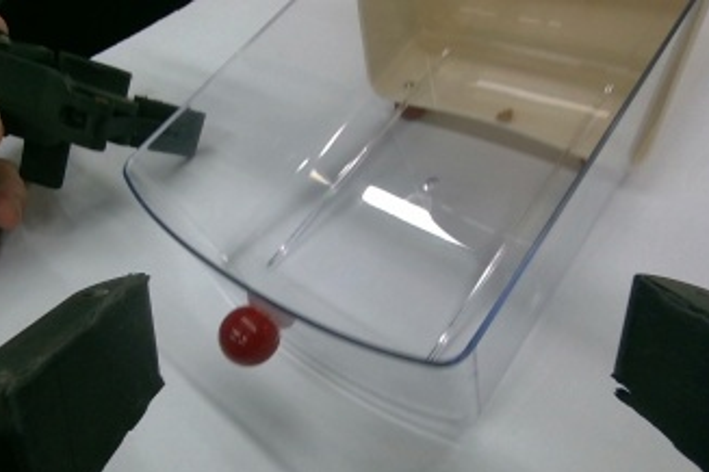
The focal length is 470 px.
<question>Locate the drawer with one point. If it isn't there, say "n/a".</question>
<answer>(395, 250)</answer>
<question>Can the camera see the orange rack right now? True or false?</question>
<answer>False</answer>
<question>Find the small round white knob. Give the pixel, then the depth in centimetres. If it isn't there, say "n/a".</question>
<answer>n/a</answer>
